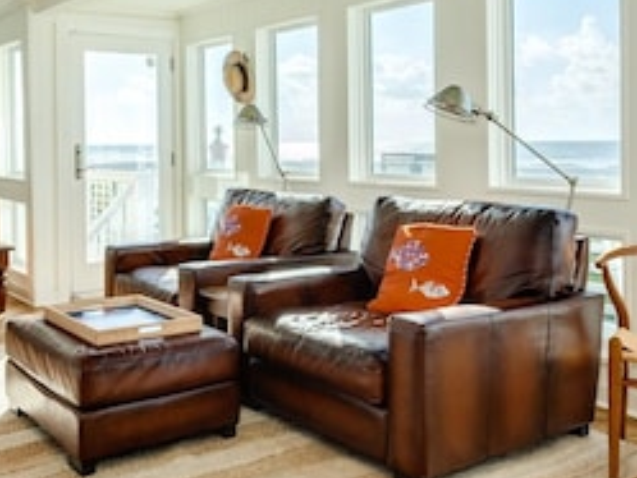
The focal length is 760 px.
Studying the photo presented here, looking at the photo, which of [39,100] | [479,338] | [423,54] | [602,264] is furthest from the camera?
[39,100]

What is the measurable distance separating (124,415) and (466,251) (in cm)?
147

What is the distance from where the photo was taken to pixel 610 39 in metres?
3.55

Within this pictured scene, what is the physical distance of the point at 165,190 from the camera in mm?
5911

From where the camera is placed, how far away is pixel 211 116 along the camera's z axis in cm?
576

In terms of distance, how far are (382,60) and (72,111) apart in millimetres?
2280

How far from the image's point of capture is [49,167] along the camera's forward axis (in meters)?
5.19

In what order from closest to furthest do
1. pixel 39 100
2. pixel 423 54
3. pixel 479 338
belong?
pixel 479 338, pixel 423 54, pixel 39 100

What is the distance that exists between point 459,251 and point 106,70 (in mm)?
3416

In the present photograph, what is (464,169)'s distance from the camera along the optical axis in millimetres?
4045

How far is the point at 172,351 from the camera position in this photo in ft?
9.14

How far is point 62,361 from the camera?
8.70 ft

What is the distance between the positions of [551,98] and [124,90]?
10.5 feet

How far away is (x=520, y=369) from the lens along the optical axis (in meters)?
2.86

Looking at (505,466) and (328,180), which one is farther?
(328,180)

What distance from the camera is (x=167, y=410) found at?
279 centimetres

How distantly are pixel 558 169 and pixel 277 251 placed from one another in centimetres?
142

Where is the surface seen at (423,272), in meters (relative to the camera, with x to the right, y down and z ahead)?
(0.41, 0.12, 3.20)

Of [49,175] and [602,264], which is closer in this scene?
[602,264]

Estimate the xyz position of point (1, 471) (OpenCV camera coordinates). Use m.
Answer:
(-1.12, 0.81, 2.64)

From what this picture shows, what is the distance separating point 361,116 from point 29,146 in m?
2.34

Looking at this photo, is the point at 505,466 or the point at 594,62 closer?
the point at 505,466

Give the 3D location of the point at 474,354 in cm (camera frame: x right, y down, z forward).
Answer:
(50, 37, 269)
